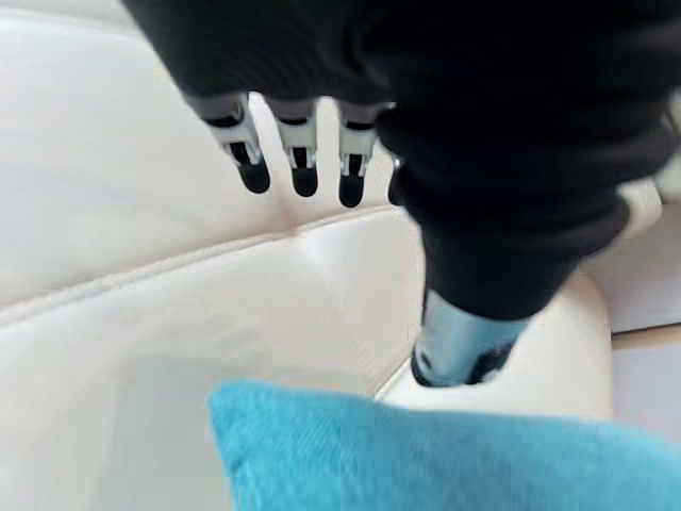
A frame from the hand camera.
Q1. delta depth pixel (x=273, y=365) vs pixel (x=463, y=446)? (Unit: millimetres) Digits only.
A1. 136

Q2. Quick one: depth of pixel (x=436, y=299)? (Unit: millimetres) Digits only.
A2. 75

Q3. I'm trying to figure out if pixel (x=537, y=228) or pixel (x=428, y=450) is closer to the camera. Which?
A3. pixel (x=537, y=228)

Q4. Report the depth value at pixel (x=292, y=332). (Unit: millimetres) Digits only.
A4. 241

